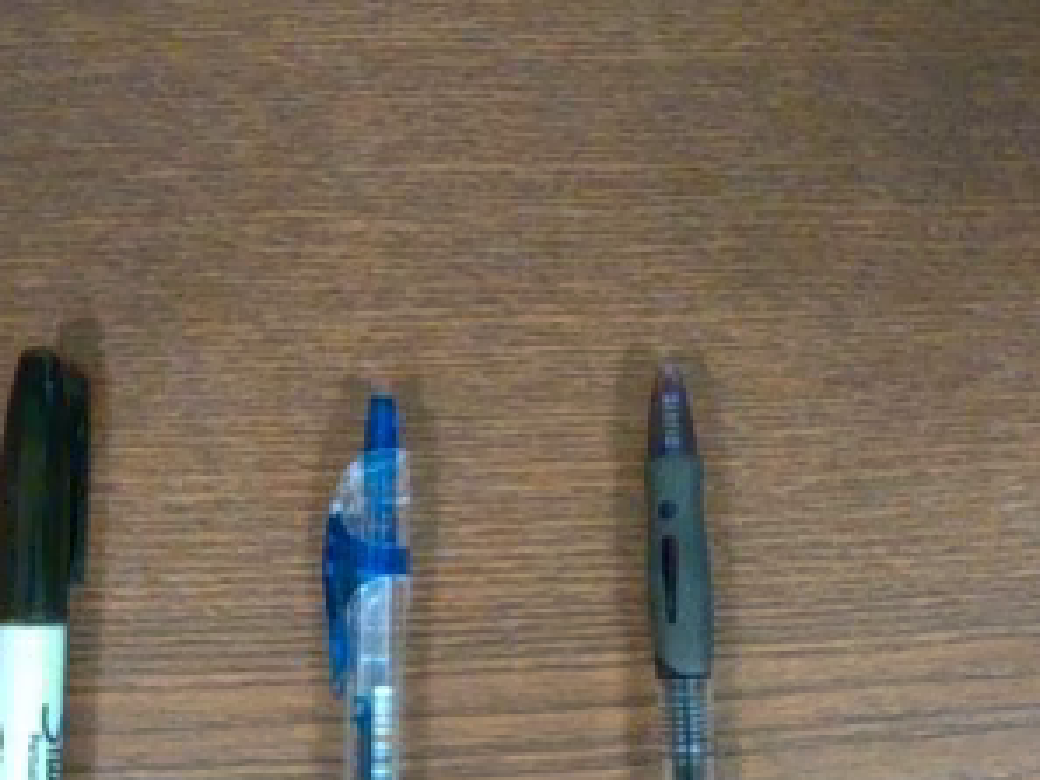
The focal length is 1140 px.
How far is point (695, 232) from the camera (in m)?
0.22
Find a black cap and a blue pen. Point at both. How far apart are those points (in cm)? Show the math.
Black cap: at (47, 414), depth ≈ 20.7 cm
Blue pen: at (365, 529), depth ≈ 20.8 cm
Offset in the image plane ≈ 6.2 cm
Depth offset = 20.8 - 20.7 = 0.1 cm
Distance = sqrt(offset in the image plane^2 + depth offset^2) = sqrt(6.2^2 + 0.1^2) = 6.2 cm
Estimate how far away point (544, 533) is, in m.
0.22
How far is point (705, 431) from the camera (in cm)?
21.7
